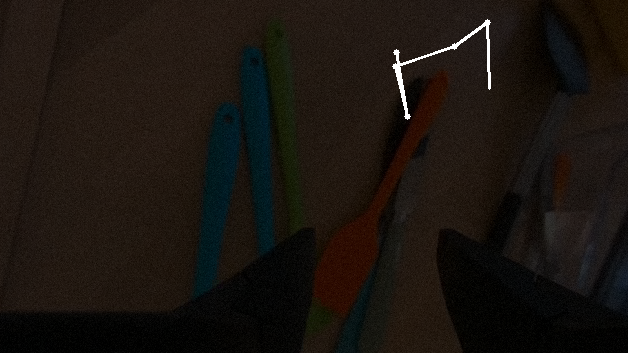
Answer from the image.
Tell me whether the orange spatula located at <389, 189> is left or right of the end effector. right
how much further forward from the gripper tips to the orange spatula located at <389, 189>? ~154 mm
